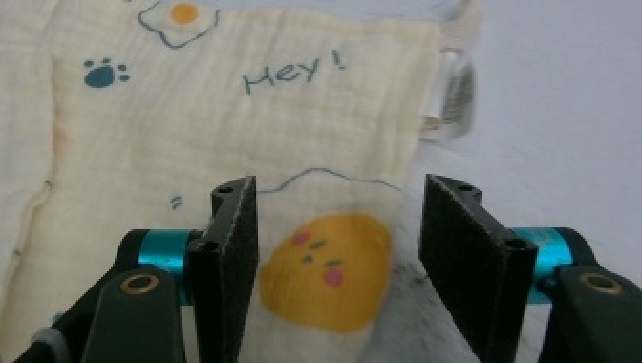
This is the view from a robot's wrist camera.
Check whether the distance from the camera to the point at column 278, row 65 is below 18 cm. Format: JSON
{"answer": true}
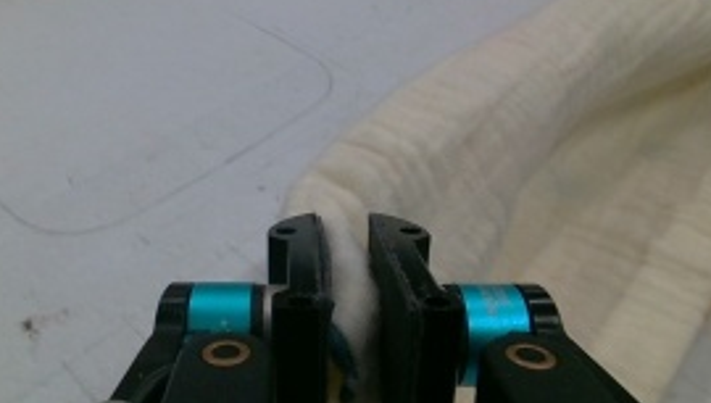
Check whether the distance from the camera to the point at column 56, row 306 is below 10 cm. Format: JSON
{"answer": false}
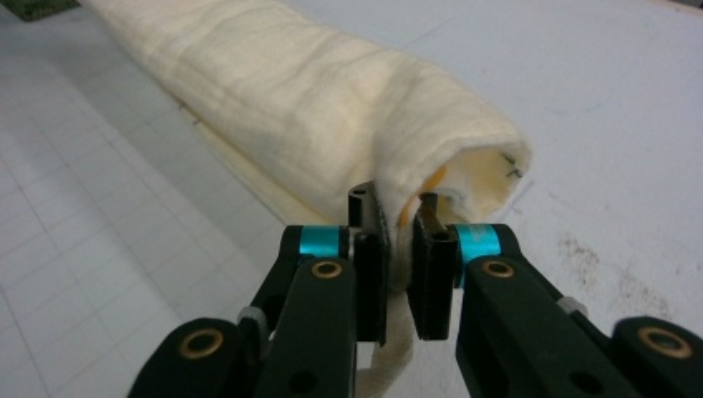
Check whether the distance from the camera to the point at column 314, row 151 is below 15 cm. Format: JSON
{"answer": true}
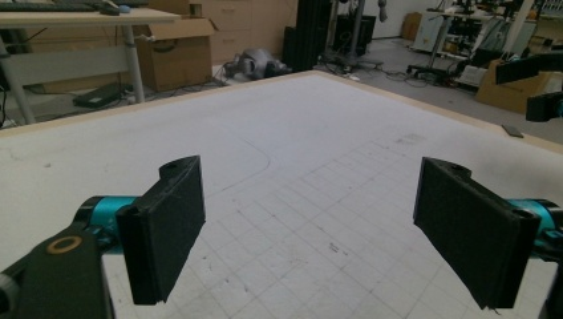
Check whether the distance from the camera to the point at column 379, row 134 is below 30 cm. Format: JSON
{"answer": false}
